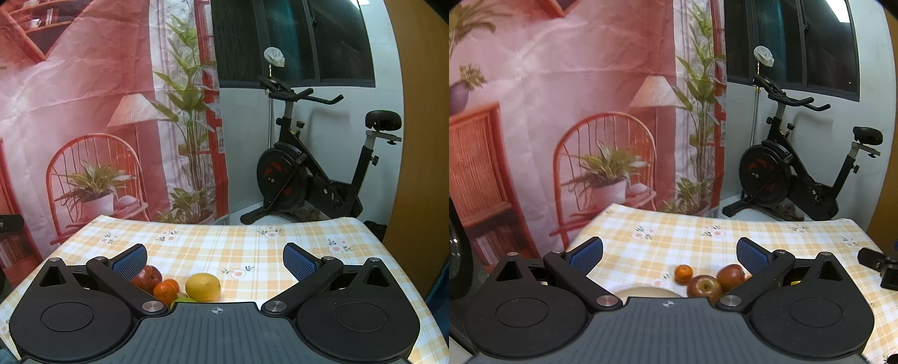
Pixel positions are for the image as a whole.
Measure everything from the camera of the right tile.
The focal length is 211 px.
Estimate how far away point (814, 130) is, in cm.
123.0
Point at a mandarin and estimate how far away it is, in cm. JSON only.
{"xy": [683, 273], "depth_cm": 39.0}
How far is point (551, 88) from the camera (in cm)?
46.9
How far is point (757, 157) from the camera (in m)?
1.436
